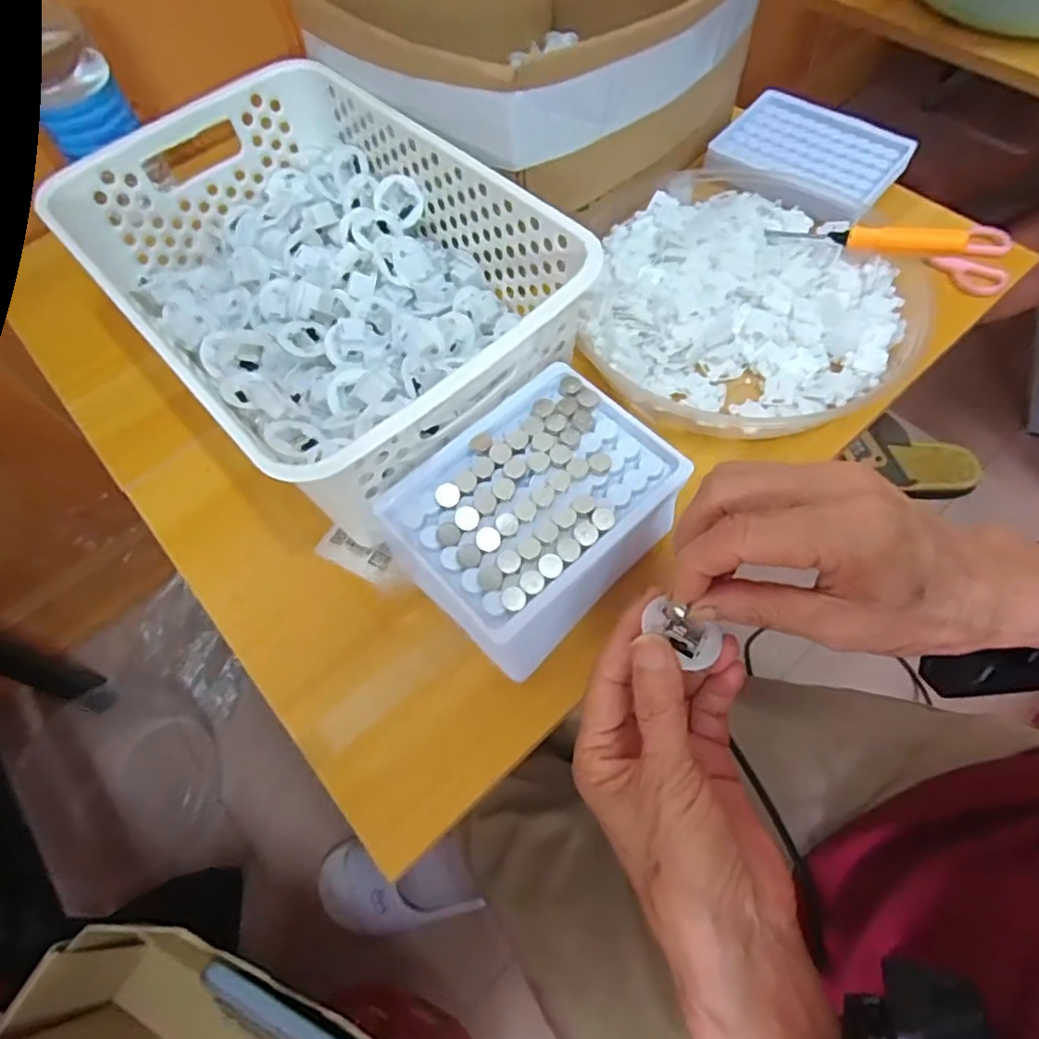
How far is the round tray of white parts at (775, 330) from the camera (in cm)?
44.0
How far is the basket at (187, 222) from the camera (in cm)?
39.9
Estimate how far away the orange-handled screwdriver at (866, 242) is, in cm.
43.2
